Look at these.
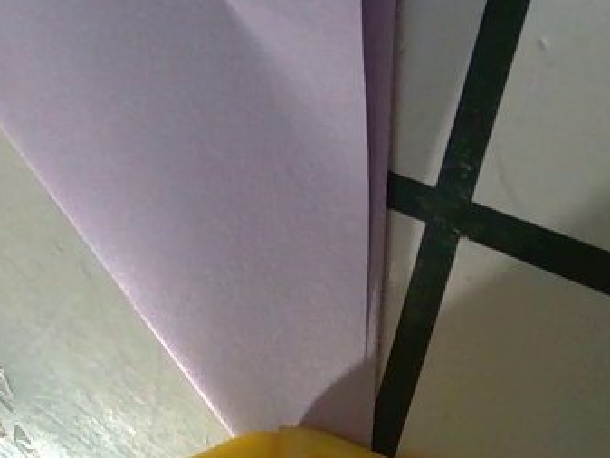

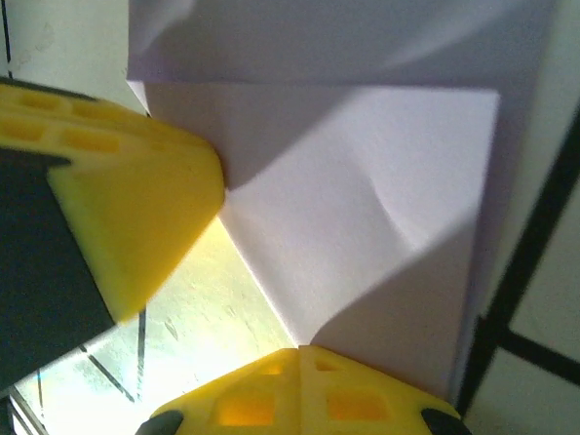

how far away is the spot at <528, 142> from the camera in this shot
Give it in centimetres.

From the viewpoint of this photo, the spot at <528, 142> is 5.8 cm away.

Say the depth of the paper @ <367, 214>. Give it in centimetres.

The paper @ <367, 214> is at a depth of 7.6 cm.

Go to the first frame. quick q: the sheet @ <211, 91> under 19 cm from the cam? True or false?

True

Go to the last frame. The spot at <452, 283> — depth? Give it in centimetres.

Measured from the camera, the spot at <452, 283> is 6.9 cm away.

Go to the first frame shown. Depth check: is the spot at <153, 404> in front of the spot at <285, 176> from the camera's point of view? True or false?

False

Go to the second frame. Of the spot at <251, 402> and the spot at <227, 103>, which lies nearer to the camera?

Between the spot at <251, 402> and the spot at <227, 103>, the one more in the foreground is the spot at <251, 402>.

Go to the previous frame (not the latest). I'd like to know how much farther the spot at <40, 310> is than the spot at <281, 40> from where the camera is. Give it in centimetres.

From the camera, the spot at <40, 310> is more distant than the spot at <281, 40> by 4.2 cm.

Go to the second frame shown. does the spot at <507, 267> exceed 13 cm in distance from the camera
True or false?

False

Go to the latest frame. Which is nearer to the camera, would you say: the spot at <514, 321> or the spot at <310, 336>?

Depth-wise, of the spot at <514, 321> and the spot at <310, 336>, the nearer is the spot at <514, 321>.

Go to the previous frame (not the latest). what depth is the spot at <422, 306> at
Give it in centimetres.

The spot at <422, 306> sits 7.9 cm from the camera.

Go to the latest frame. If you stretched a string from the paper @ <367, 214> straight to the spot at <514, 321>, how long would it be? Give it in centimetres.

Measured in 3D, the distance from the paper @ <367, 214> to the spot at <514, 321> is 3.1 cm.

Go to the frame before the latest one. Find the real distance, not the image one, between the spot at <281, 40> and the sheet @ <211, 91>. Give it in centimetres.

Straight-line distance, the spot at <281, 40> to the sheet @ <211, 91>: 1.2 cm.

